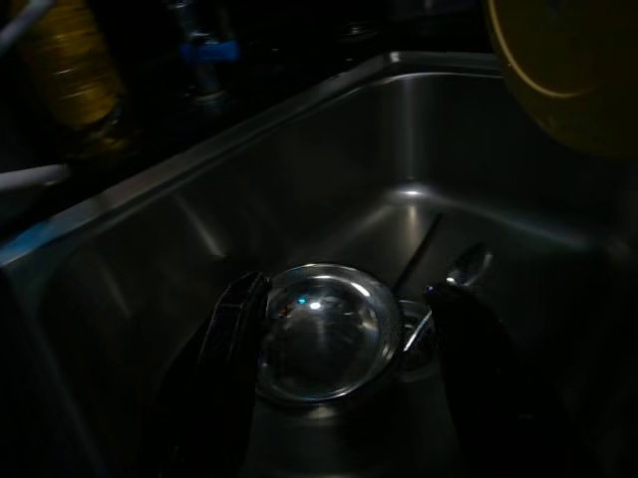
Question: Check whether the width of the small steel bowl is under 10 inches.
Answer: yes

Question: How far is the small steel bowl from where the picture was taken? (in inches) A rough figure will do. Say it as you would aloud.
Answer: sixteen inches

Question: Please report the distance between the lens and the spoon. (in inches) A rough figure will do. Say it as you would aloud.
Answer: seventeen inches

